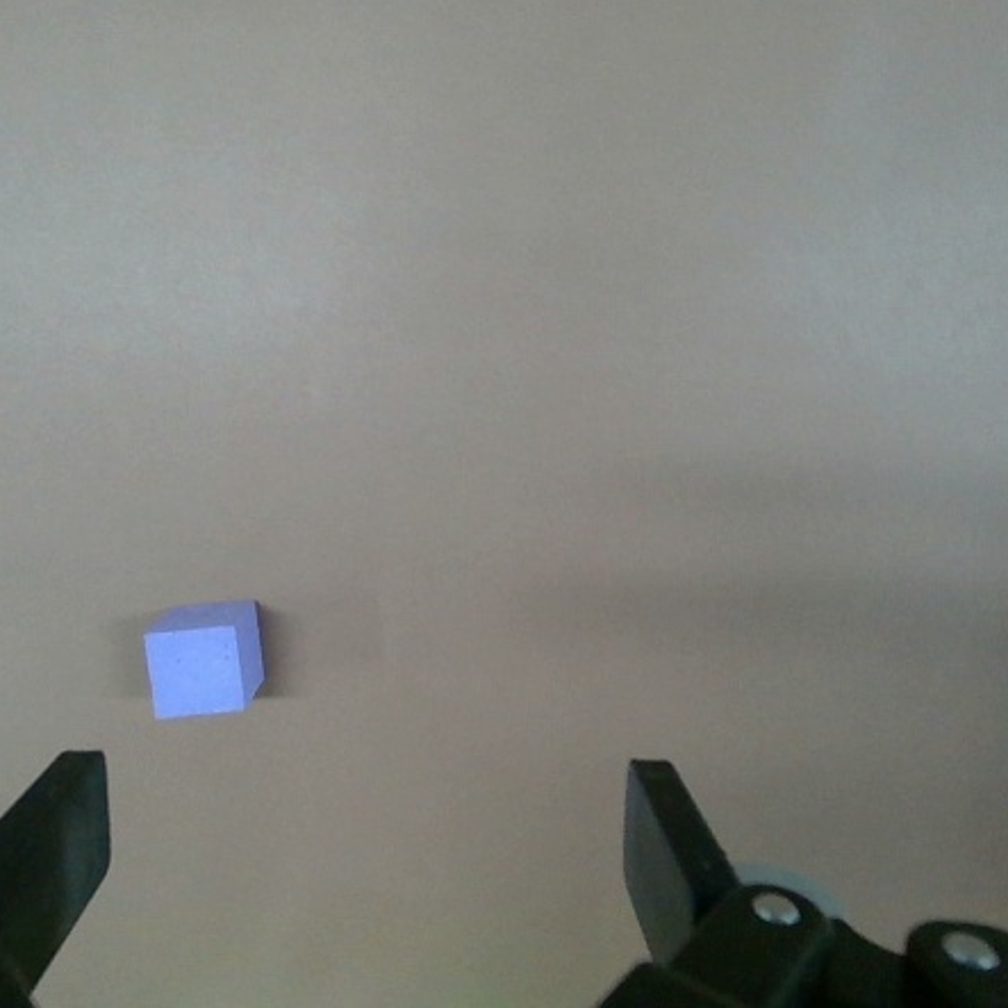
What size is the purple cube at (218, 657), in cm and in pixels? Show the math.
True size ≈ 7.3 cm
Endpoints: (150, 665), (260, 653)
Apparent size = √((260 − 150)² + (665 − 653)²) = 111 px
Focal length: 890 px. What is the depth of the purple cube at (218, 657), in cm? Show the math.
Distance = focal length × true size / apparent size = 890 × 7.3 / 111 = 58.5 cm
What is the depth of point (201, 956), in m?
0.662
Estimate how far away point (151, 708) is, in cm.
63.7
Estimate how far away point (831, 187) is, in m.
0.574
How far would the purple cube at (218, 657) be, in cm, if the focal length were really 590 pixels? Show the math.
Distance = focal length × true size / apparent size = 590 × 7.3 / 111 = 38.8 cm
